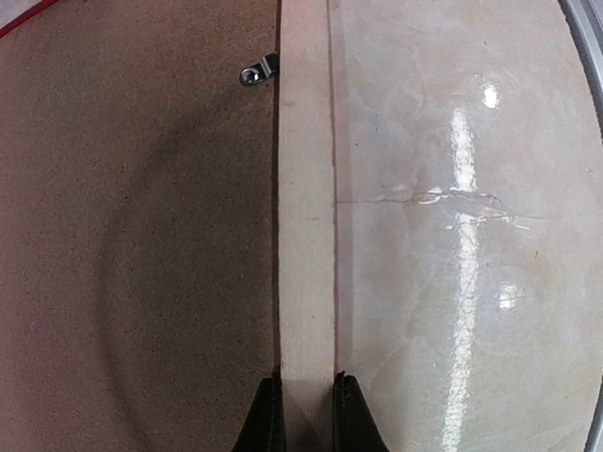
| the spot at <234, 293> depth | 10.7 cm |
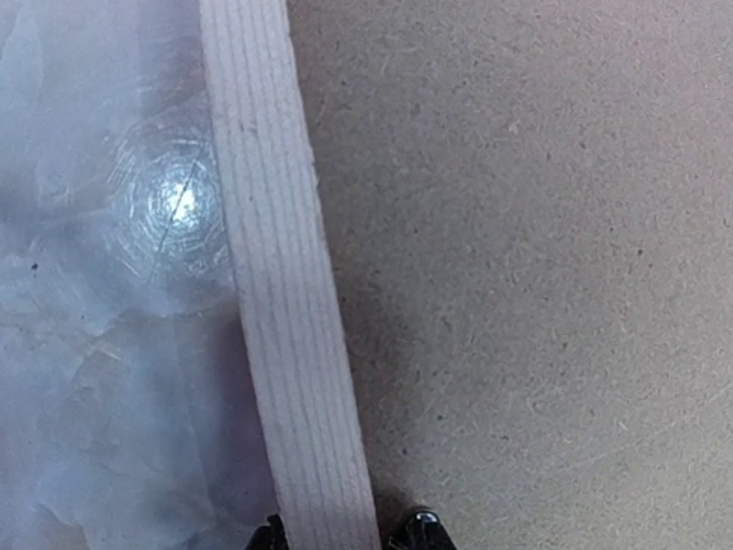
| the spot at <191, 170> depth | 9.9 cm |
